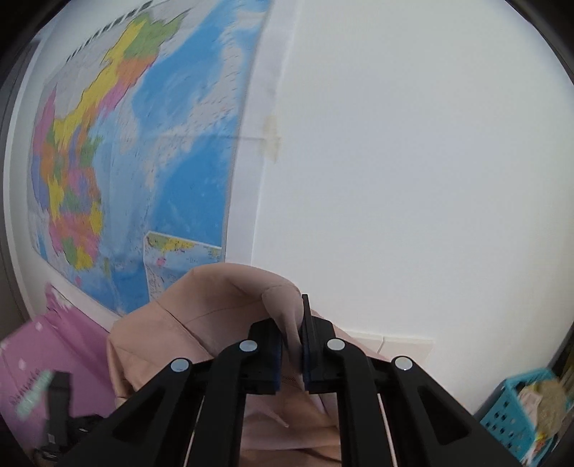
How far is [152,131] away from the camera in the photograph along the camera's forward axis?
236mm

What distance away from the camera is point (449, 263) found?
231 mm

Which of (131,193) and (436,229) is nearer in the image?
(436,229)

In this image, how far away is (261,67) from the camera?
0.199 meters

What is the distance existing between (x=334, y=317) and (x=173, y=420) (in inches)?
10.05

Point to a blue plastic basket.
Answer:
(517,412)

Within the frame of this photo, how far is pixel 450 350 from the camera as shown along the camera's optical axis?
266 mm

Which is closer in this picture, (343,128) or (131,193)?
(343,128)

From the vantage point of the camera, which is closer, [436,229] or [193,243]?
[436,229]

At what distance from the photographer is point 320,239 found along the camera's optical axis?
251mm

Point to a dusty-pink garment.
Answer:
(201, 323)

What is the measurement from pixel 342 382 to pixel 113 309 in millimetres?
509

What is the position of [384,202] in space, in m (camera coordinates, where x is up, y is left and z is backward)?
(0.048, -0.105, -0.228)

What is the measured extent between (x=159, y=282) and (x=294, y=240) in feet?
0.745

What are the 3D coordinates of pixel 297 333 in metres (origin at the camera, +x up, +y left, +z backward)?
(-0.038, -0.004, -0.091)

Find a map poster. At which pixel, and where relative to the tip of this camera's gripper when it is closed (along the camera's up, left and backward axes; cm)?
[125, 161], offset (16.7, 25.4, -12.5)

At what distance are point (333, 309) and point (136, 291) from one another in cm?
33.5

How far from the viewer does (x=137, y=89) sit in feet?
0.704

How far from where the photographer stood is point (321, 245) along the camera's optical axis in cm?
25.3

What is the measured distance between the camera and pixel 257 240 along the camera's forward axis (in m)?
0.262
